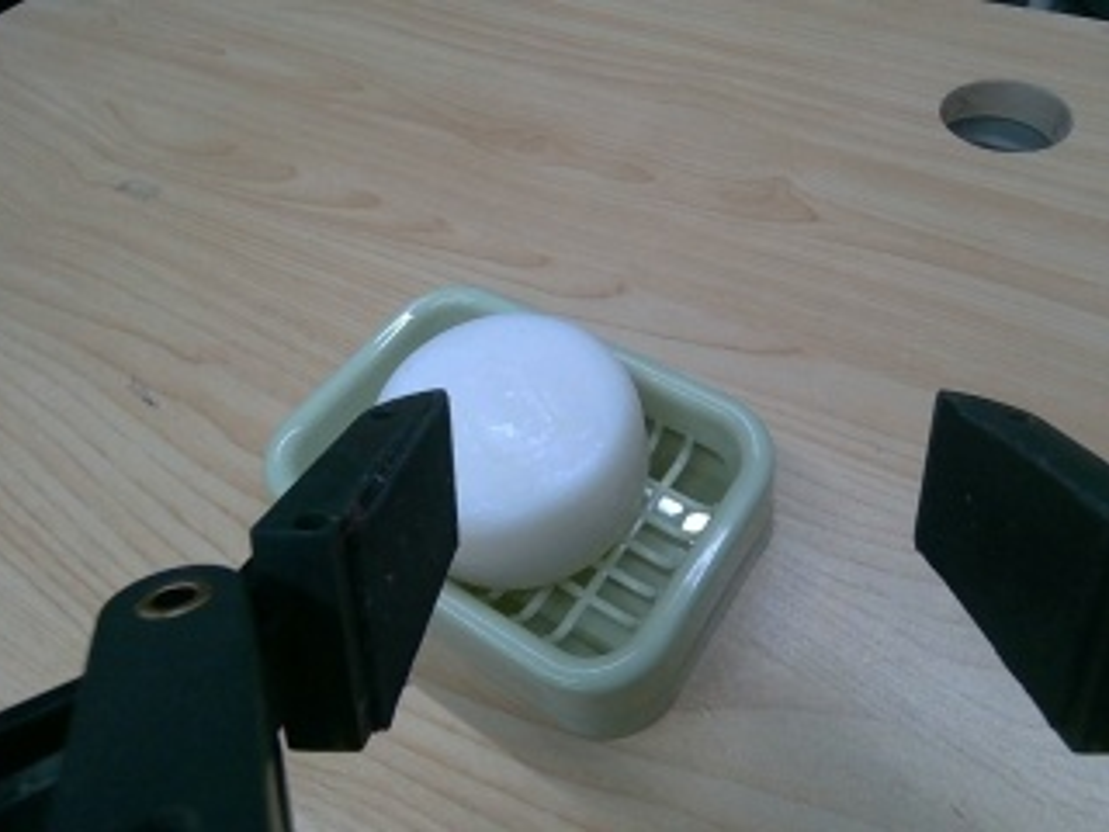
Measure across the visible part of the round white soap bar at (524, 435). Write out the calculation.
Real size ≈ 6.5 cm
Opposite edges: (479, 321), (578, 569)
Size in the image = √((578 - 479)² + (569 - 321)²) = 267 px
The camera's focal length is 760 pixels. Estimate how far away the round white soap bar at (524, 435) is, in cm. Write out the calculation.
Depth = focal length · real size / size in the image = 760 · 6.5 / 267 = 18.5 cm
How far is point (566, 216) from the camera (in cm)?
29.1
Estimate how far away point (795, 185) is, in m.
0.289
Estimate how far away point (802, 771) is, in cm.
17.1
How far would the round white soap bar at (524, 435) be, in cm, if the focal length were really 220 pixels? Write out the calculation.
Depth = focal length · real size / size in the image = 220 · 6.5 / 267 = 5.4 cm
